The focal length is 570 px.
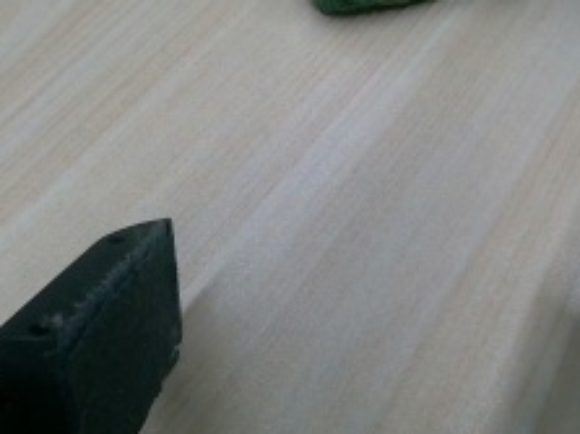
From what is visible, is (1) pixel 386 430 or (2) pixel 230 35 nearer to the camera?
(1) pixel 386 430

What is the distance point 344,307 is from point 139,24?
9.0 cm

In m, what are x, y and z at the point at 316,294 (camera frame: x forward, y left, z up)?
(0.107, -0.005, -0.015)

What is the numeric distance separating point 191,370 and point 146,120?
0.191 ft

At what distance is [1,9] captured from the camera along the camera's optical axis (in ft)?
0.498

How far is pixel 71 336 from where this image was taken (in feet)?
0.204

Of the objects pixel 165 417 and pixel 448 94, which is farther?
pixel 448 94

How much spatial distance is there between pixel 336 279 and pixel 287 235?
1.4 centimetres

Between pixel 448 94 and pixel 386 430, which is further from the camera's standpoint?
pixel 448 94

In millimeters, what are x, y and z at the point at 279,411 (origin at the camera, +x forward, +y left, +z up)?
(98, 2, -34)

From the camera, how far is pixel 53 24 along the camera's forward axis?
0.485 ft

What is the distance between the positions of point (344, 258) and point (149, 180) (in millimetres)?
45

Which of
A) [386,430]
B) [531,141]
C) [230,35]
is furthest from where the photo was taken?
[230,35]

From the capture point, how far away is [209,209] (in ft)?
0.388

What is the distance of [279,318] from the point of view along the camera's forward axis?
0.106 meters

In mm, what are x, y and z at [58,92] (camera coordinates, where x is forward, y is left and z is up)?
(137, 53, 29)

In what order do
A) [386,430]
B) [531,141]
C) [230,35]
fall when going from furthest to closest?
[230,35] > [531,141] > [386,430]

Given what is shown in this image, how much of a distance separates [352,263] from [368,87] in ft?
0.147

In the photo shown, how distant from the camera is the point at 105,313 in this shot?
69mm

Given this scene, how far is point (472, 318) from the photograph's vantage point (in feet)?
0.336

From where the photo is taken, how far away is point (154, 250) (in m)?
0.084

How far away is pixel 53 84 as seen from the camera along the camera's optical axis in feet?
0.453

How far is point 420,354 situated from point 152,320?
0.048 metres
